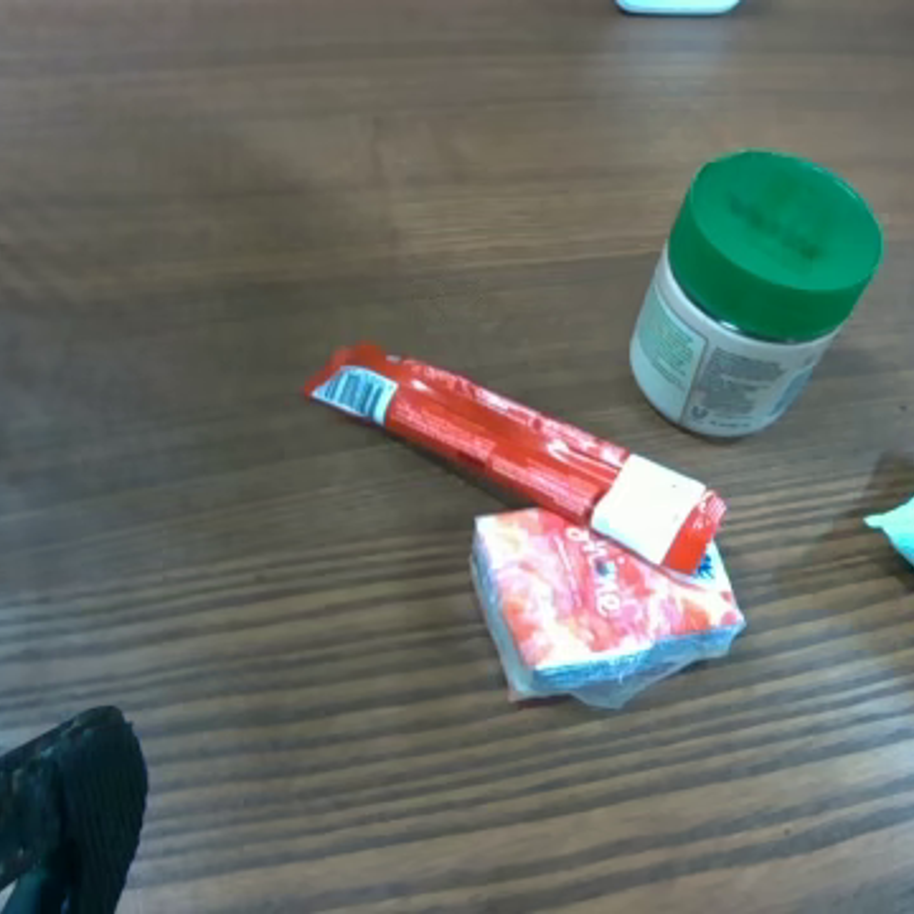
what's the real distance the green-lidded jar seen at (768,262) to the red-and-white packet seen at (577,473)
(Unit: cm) Around 8.7 centimeters.
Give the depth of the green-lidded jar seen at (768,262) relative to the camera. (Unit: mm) Around 250 millimeters.
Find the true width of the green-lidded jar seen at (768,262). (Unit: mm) Around 62 millimeters.
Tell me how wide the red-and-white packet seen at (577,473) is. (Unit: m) Around 0.026 meters.
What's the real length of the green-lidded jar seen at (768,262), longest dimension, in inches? Around 3.9 inches.
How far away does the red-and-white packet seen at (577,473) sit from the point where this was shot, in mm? Around 256 millimeters.
